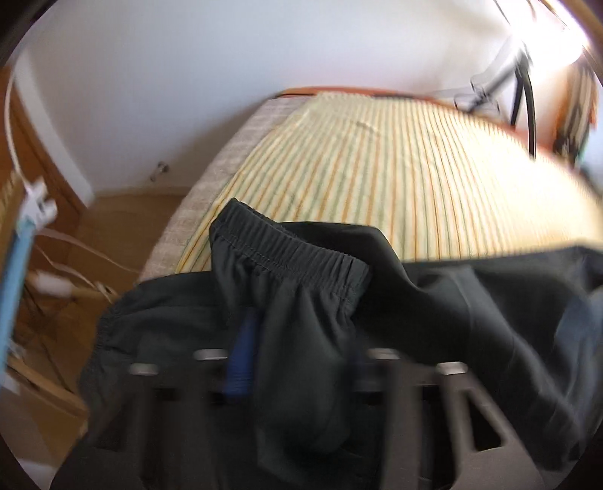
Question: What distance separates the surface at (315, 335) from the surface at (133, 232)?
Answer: Estimated: 30.6 inches.

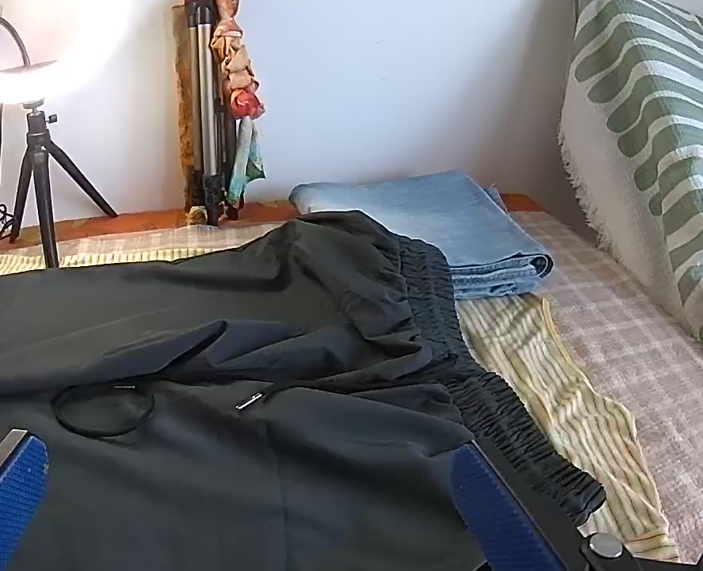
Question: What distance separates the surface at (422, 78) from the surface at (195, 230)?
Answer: Estimated: 15.4 inches.

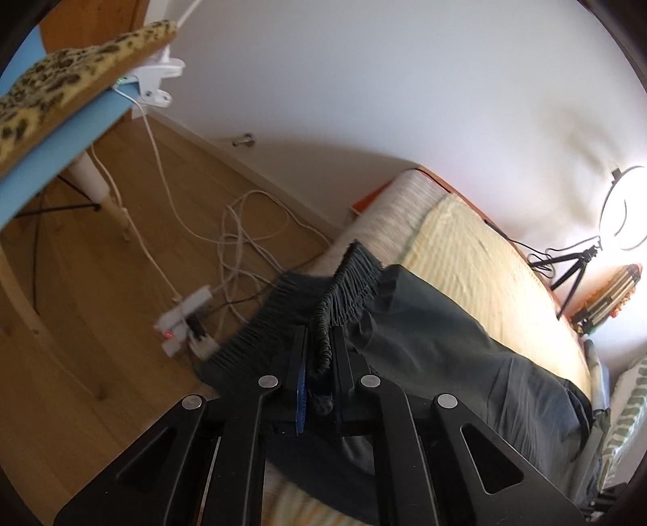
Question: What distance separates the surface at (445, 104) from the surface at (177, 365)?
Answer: Estimated: 28.9 inches.

